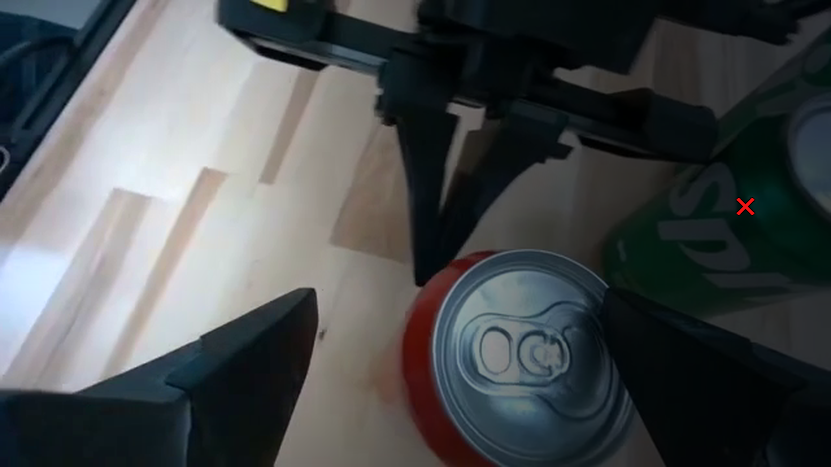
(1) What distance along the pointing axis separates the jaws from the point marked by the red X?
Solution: ~3.8 centimeters
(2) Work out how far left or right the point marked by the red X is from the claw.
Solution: 9.8 centimeters right
